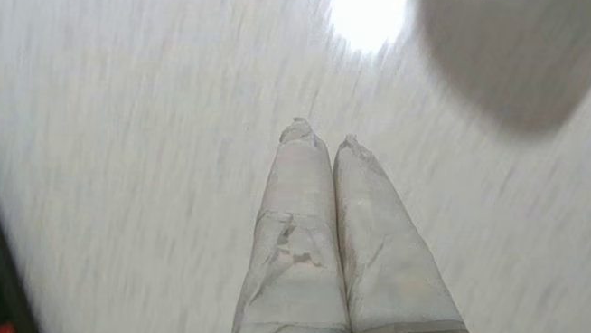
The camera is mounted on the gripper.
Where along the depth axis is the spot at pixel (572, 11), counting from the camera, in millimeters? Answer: 212 mm
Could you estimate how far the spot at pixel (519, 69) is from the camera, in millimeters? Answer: 214 mm
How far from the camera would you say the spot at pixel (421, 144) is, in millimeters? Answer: 218 mm
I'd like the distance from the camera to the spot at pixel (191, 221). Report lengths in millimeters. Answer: 232 mm
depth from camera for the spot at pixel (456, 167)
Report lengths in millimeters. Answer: 215 mm
